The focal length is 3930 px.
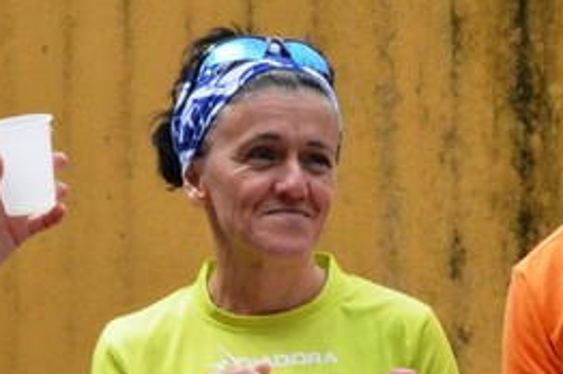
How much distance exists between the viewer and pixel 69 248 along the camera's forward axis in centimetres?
1649

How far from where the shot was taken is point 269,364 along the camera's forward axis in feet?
26.1

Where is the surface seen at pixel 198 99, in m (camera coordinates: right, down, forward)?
(-0.18, -0.19, 8.71)

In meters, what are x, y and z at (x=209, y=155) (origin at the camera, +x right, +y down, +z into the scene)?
(-0.16, -0.07, 8.61)

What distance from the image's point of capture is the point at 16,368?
1675cm

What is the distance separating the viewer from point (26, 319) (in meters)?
16.7

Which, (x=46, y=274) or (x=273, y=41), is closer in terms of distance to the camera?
(x=273, y=41)

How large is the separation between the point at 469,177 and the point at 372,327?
6630 mm

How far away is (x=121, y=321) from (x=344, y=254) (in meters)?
6.68

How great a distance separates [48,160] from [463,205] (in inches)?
301

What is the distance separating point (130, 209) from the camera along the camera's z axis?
53.4ft

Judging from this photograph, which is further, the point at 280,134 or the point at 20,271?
the point at 20,271

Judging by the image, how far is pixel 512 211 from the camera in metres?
15.0

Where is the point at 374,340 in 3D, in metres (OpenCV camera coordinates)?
(0.20, 0.33, 8.45)

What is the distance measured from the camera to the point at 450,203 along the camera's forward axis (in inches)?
598

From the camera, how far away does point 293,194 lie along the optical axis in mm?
8313

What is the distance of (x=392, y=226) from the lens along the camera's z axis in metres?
15.3

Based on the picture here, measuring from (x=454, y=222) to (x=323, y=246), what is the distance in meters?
0.65

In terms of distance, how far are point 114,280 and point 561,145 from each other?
2.40 metres

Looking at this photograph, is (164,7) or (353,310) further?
(164,7)

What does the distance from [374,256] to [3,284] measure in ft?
6.71
